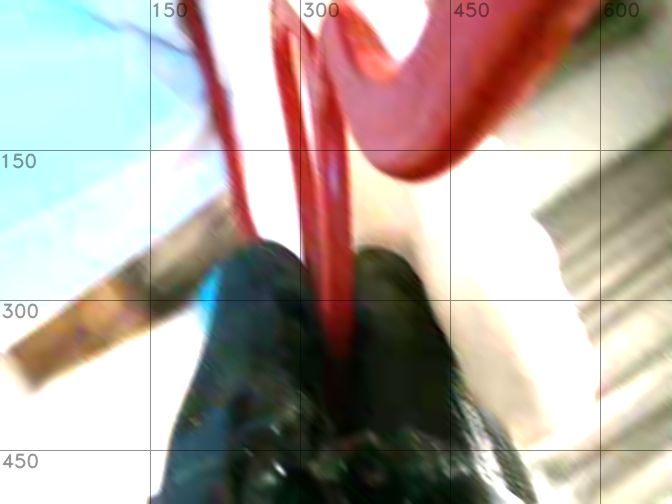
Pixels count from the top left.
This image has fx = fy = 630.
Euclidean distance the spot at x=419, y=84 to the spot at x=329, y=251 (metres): 0.022
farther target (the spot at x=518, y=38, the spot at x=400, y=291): spot at x=400, y=291
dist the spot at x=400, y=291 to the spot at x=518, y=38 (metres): 0.032
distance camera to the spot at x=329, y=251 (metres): 0.069
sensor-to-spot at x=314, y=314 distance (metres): 0.069
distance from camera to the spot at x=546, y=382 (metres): 0.069
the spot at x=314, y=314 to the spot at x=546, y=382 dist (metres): 0.025
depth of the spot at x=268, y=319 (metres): 0.066
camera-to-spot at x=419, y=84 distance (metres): 0.055
